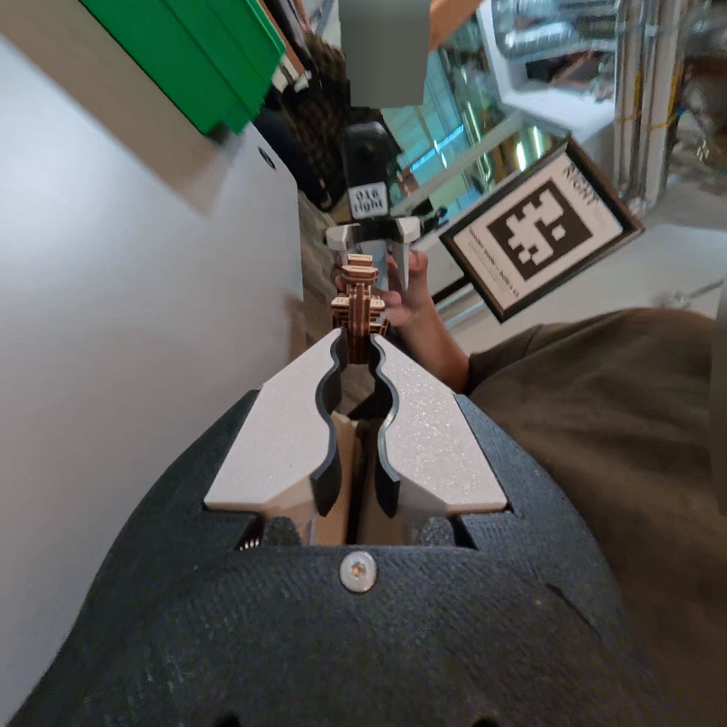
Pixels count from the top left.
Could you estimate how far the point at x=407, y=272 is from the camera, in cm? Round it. 26
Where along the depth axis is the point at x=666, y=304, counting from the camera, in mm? 2148
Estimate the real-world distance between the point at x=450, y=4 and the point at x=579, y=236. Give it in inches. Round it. 95
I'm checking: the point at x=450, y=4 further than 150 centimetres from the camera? yep
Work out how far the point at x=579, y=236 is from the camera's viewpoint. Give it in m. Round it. 0.63
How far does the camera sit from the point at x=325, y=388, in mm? 98
